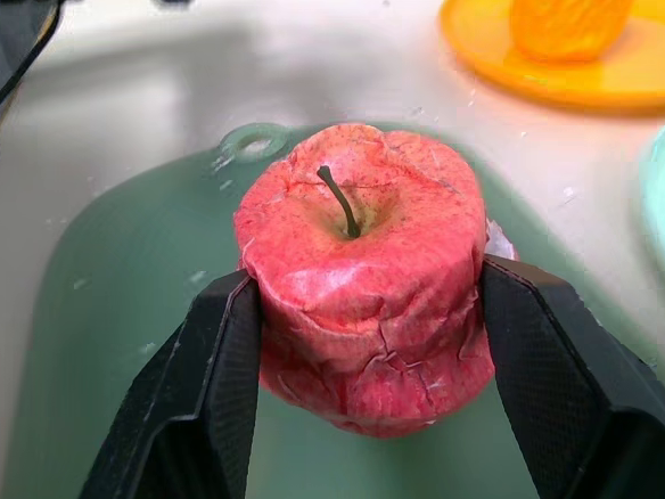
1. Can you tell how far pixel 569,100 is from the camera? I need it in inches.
10.1 in
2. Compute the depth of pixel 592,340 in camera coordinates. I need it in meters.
0.065 m
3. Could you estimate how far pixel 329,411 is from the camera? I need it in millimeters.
92 mm
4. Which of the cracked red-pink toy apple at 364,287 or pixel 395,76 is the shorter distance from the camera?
the cracked red-pink toy apple at 364,287
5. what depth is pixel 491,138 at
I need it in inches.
9.5 in
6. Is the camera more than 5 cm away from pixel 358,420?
yes
